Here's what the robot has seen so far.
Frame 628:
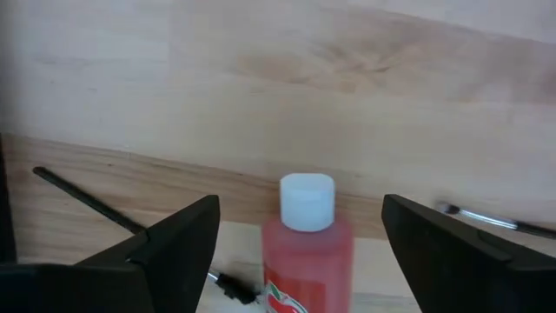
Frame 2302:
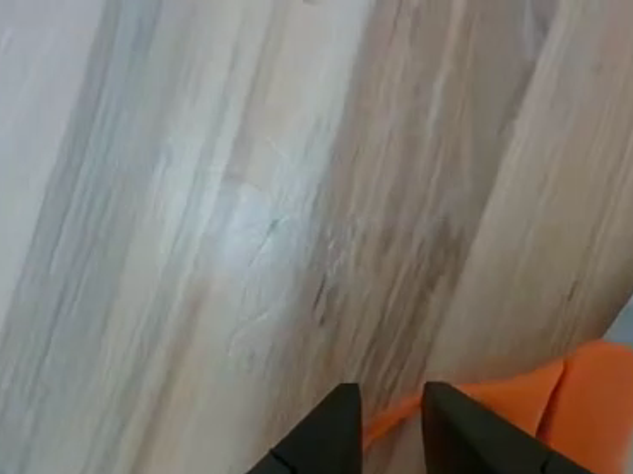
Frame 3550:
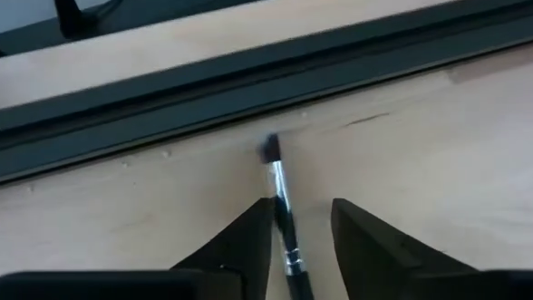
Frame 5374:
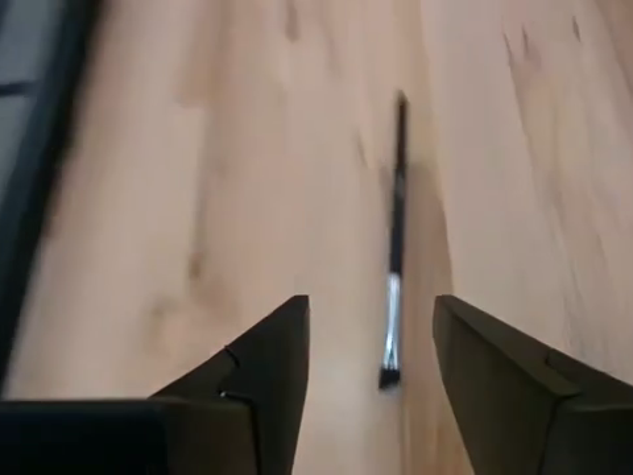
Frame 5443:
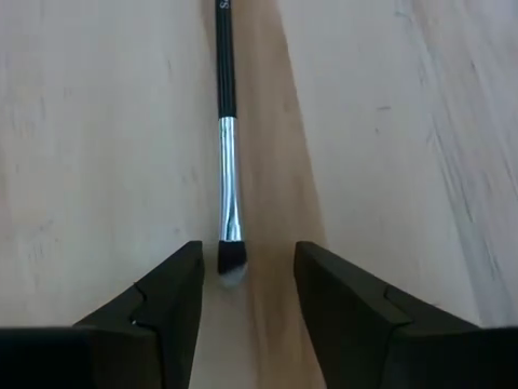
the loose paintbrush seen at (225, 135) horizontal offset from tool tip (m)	0.009 left
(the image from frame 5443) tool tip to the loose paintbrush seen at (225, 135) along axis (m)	0.016
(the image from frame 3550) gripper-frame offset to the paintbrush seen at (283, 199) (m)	0.008 left, 0.005 up, 0.001 forward
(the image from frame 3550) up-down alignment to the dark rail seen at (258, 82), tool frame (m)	0.047 up
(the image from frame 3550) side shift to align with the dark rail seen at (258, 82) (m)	0.017 left
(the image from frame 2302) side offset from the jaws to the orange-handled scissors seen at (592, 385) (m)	0.038 right
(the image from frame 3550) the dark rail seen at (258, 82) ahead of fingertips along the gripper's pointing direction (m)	0.006
